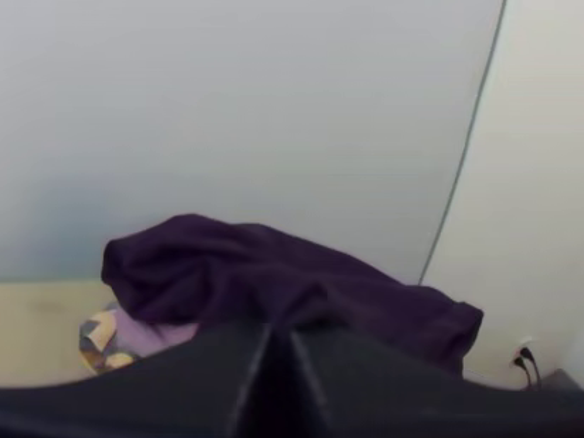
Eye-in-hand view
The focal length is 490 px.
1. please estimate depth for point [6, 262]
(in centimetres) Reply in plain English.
I'd estimate 49.1 cm.
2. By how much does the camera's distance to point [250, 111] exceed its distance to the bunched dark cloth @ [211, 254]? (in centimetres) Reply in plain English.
Something like 23.3 cm.
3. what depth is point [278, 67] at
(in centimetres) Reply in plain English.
52.9 cm, roughly.
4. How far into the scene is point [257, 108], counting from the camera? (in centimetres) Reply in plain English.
54.3 cm or so.
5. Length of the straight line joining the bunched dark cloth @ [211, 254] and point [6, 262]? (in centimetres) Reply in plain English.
I'd say 33.3 cm.
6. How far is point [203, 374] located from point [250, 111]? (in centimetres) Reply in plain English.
Best guess: 50.3 cm.
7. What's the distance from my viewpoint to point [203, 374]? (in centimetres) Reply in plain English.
I'd estimate 6.0 cm.
